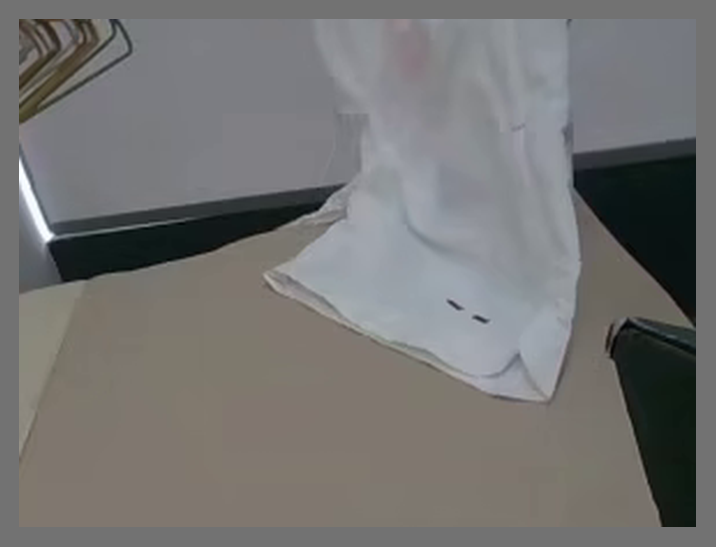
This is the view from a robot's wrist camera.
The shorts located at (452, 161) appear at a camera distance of 632 mm.
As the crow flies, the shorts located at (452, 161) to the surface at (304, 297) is 136 mm.
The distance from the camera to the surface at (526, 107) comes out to 566 mm.
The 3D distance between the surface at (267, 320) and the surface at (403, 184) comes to 144 mm.
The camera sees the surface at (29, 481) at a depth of 491 mm.
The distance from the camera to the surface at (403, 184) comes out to 666 mm.
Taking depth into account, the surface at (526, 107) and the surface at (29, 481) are 365 mm apart.
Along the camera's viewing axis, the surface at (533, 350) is 516 mm out.
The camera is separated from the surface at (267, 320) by 612 mm.
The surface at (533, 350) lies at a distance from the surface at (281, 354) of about 151 mm.
